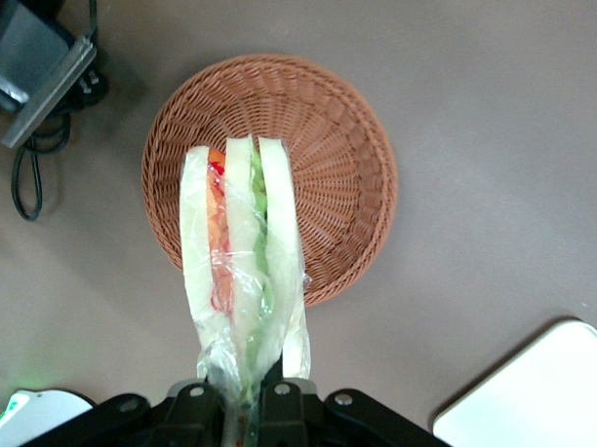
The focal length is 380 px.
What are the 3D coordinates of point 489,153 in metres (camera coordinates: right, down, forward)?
(0.224, -0.083, 0.443)

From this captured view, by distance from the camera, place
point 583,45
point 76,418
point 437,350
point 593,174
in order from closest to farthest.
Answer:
point 76,418
point 583,45
point 593,174
point 437,350

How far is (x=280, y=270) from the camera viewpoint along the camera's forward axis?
0.446 feet

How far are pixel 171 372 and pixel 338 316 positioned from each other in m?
0.274

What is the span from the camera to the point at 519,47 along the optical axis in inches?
16.23

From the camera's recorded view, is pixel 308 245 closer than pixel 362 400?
No

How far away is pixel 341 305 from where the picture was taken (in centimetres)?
51.4

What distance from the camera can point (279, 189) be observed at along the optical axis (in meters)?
0.147

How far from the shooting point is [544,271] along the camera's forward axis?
471 mm

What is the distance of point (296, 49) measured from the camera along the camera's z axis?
43.7 cm

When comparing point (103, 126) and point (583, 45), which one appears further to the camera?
point (103, 126)

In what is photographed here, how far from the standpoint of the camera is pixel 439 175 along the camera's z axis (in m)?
0.455

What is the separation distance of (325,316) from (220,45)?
1.212ft

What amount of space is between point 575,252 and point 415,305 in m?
0.205

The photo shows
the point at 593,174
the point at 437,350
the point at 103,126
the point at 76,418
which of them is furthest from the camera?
the point at 437,350

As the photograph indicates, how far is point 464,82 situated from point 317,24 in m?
0.178

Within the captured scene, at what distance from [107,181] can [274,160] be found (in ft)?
1.409

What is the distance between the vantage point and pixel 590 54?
0.407 meters

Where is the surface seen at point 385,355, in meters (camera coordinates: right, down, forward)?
(0.123, 0.187, 0.527)

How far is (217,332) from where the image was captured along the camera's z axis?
126 mm

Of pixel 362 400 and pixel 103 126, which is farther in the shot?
pixel 103 126

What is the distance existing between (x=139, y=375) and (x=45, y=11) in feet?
1.642

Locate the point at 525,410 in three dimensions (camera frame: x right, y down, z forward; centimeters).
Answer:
(32.0, 26.5, 52.3)
